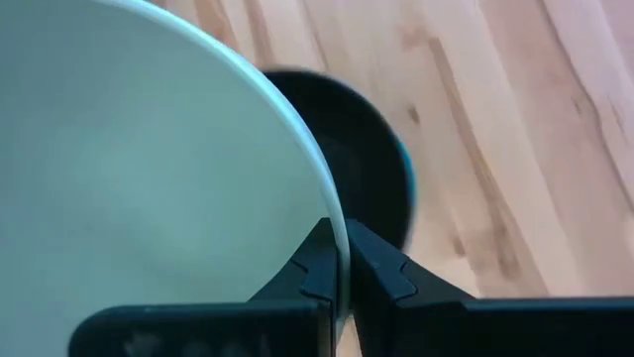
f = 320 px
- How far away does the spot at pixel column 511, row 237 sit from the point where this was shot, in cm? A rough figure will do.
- 32 centimetres
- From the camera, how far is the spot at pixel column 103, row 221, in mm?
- 131 millimetres
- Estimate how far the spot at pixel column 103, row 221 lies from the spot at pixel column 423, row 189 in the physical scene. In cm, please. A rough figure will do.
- 29 centimetres
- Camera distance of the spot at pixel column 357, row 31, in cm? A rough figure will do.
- 36 centimetres
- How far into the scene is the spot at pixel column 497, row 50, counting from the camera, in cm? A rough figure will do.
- 31 centimetres
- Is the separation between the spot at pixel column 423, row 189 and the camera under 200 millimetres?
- No
